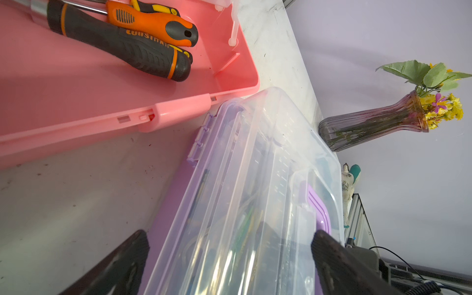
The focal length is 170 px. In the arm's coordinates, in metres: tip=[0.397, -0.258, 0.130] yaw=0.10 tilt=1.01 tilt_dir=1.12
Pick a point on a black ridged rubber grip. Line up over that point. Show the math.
Black ridged rubber grip: pixel (146, 52)
Spot straight below the gripper: (167, 225)
Error right in the picture ≈ -0.054 m
Error up in the picture ≈ 0.153 m
Picture right, in the arm's axes = (cos(yaw), sin(yaw)) = (cos(0.10), sin(0.10)) = (0.995, 0.100)
Picture up, in the arm's axes = (-sin(yaw), cos(yaw)) = (-0.100, 0.995)
Move = error right × picture right + error up × picture up = -0.054 × (0.995, 0.100) + 0.153 × (-0.100, 0.995) = (-0.069, 0.147) m
Goal = tip + move = (0.397, -0.258) + (-0.069, 0.147) = (0.328, -0.111) m
Distance to move = √((-0.069)² + 0.147²) = 0.162 m
Lined up already (within 0.02 m)? 0.162 ≥ 0.02, so no
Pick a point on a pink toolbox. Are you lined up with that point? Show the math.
Pink toolbox: pixel (76, 97)
Spot straight below the gripper: (167, 225)
Error right in the picture ≈ -0.096 m
Error up in the picture ≈ 0.102 m
Picture right, in the arm's axes = (cos(yaw), sin(yaw)) = (cos(0.10), sin(0.10)) = (0.995, 0.100)
Picture up, in the arm's axes = (-sin(yaw), cos(yaw)) = (-0.100, 0.995)
Move = error right × picture right + error up × picture up = -0.096 × (0.995, 0.100) + 0.102 × (-0.100, 0.995) = (-0.106, 0.092) m
Goal = tip + move = (0.397, -0.258) + (-0.106, 0.092) = (0.291, -0.166) m
Distance to move = √((-0.106)² + 0.092²) = 0.140 m
Lined up (within 0.02 m)? 0.140 ≥ 0.02, so no
